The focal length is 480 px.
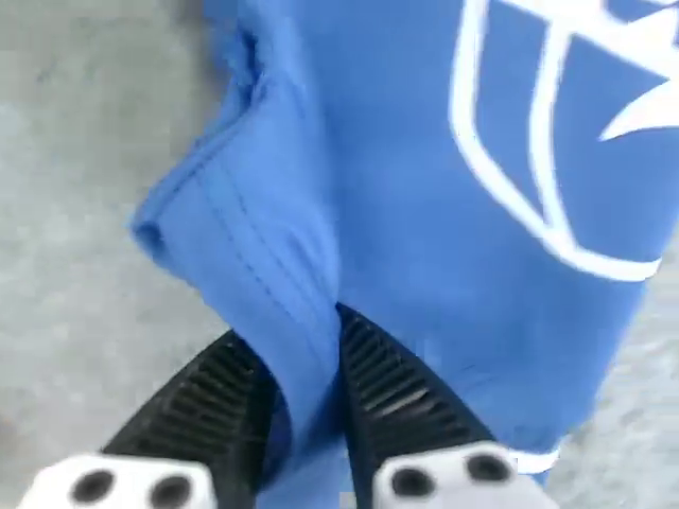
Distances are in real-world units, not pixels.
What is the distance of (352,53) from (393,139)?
25mm

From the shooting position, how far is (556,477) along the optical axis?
20.4cm

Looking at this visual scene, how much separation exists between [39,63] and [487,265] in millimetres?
148

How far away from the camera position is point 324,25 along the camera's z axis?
4.85 inches

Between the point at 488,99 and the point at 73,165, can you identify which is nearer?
the point at 488,99

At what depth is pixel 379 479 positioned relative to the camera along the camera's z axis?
73mm

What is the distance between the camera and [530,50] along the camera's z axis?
0.121m

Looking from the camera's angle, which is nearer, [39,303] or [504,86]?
[504,86]

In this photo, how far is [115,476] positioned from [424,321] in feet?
0.361

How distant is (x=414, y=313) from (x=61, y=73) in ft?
0.432

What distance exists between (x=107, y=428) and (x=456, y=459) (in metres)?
0.198

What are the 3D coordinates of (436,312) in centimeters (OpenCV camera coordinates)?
(3.4, 2.1, 16.0)

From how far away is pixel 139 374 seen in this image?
0.202m

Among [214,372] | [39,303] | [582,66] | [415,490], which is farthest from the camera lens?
[39,303]

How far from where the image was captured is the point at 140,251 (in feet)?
0.561

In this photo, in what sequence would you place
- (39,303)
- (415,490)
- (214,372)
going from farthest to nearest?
(39,303) → (214,372) → (415,490)

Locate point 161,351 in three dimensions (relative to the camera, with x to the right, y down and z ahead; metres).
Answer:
(-0.069, 0.041, 0.194)

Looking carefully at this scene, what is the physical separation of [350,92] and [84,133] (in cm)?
8.5

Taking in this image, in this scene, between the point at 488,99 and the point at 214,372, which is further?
the point at 488,99

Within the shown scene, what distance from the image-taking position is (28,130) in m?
0.154

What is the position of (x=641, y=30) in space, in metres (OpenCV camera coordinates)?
(0.076, -0.054, 0.119)

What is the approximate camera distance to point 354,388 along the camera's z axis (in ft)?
0.328

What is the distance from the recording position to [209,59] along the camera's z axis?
0.446 ft
